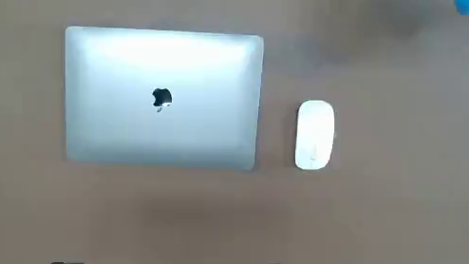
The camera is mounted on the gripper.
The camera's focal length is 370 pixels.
In standard image coordinates, is the x value of the closed silver MacBook greater than half the image width?
[A] yes
[B] no
B
Which way could the white mouse slide in the image and risk hitting the closed silver MacBook, right or left?
[A] left
[B] right
A
